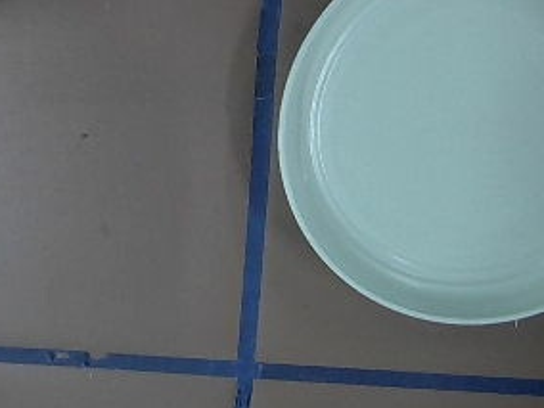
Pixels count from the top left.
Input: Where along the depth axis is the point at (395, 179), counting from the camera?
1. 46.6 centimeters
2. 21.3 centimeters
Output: 1
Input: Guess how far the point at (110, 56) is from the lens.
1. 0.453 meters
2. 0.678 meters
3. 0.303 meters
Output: 1
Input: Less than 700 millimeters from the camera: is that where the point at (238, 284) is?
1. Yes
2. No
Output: 1
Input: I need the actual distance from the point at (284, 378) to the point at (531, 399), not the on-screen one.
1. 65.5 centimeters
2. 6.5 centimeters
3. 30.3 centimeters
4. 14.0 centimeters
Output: 4
